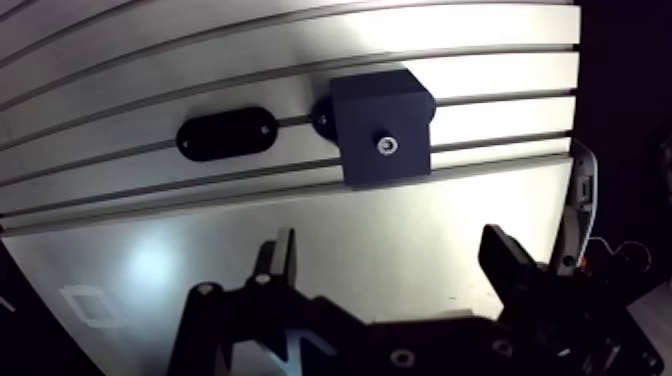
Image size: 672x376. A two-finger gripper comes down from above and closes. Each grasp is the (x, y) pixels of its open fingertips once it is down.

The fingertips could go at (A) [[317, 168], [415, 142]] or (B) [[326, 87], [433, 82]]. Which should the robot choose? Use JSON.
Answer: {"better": "B", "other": "finger_hits_object"}

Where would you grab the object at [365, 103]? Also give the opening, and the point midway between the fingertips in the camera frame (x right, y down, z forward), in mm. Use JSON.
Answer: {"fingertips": [[329, 136], [433, 121]], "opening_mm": 90, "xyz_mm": [51, -54, 319]}

